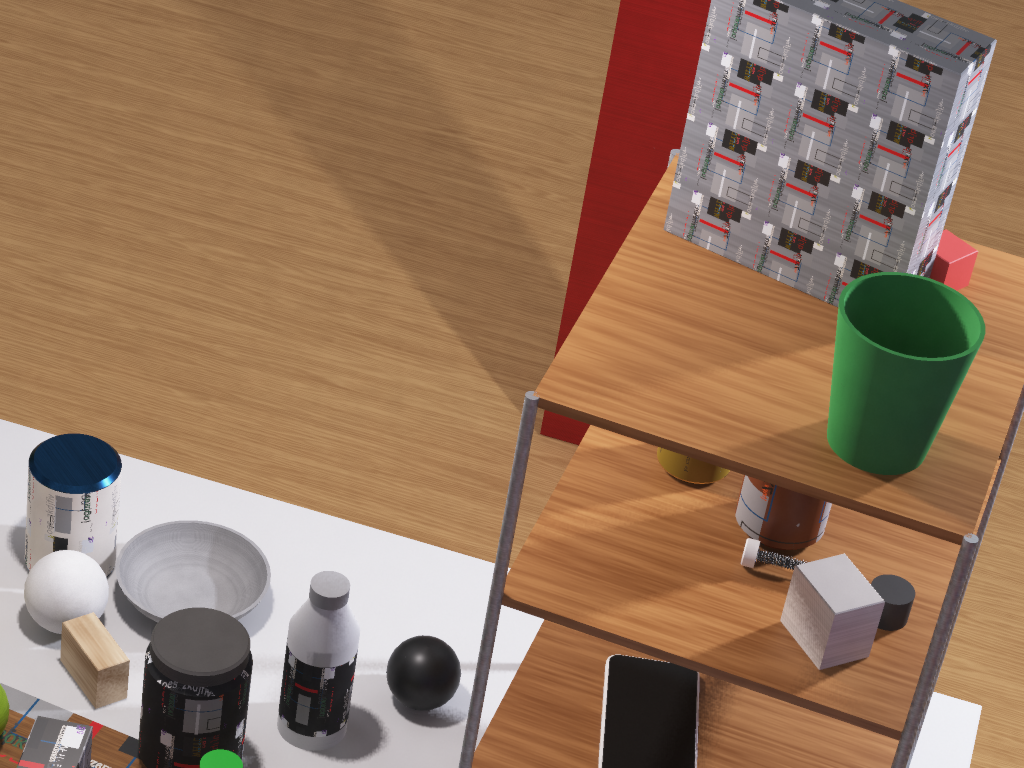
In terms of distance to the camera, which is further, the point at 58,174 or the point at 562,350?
the point at 58,174

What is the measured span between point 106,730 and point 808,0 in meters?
0.809

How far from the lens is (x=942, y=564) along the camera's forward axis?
6.121ft

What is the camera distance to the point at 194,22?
13.728 ft

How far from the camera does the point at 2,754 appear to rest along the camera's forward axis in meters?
2.065

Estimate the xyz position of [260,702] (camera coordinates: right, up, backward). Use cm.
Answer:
(-19.8, -25.1, -214.8)

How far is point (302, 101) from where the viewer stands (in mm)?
4048

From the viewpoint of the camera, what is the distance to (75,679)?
213.6 cm

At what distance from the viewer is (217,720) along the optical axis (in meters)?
2.022

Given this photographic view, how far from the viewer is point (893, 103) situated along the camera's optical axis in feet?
5.587

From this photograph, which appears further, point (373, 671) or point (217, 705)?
point (373, 671)

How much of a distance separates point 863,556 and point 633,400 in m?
0.261

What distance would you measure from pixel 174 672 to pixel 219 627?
0.183ft

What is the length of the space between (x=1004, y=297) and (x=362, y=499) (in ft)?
5.265

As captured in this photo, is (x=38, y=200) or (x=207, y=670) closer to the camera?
(x=207, y=670)

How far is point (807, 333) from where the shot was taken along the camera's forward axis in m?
1.772

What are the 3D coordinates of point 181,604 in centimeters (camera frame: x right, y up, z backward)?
(-26.9, -18.0, -221.9)
